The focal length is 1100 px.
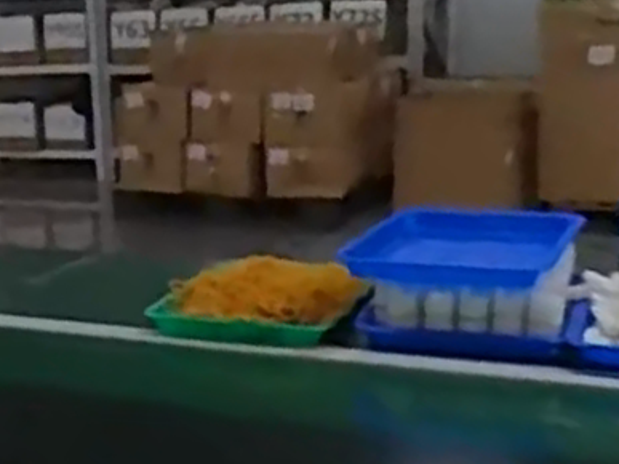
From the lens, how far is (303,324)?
1340 millimetres

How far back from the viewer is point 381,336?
1.339 meters

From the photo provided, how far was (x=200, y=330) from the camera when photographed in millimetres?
1375

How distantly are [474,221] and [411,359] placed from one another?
305 mm

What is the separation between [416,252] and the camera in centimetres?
148.9

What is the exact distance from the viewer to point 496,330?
4.229 ft

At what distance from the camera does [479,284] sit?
4.223 feet

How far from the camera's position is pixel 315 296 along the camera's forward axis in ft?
4.407

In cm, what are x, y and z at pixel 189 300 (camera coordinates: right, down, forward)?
(-15.6, 8.9, 143.1)

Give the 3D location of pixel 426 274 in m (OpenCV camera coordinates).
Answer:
(0.129, 0.049, 1.294)

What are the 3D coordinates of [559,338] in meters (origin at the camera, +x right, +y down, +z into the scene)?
(0.262, 0.115, 1.242)

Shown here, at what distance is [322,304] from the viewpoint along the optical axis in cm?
134.8

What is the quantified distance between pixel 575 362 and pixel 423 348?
0.171 meters

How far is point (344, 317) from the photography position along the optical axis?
1.357 m
